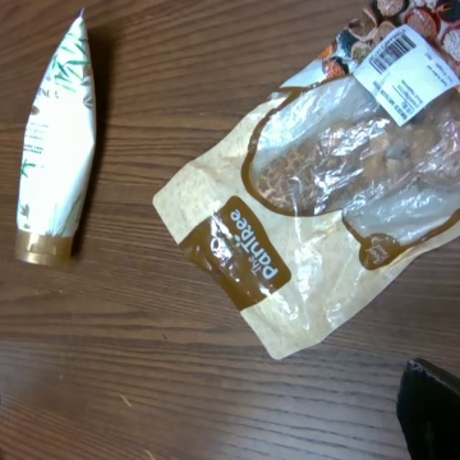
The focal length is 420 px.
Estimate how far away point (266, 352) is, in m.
0.31
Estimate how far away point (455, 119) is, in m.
0.22
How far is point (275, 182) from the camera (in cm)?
27.0
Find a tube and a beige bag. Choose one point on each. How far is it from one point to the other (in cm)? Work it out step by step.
Tube: pixel (59, 139), depth ≈ 34.4 cm
Beige bag: pixel (357, 173), depth ≈ 24.9 cm
Difference in the image plane ≈ 21.4 cm
Depth difference = 34.4 - 24.9 = 9.5 cm
Straight-line distance = √(difference in the image plane² + depth difference²) = √(21.4² + 9.5²) = 23.4 cm
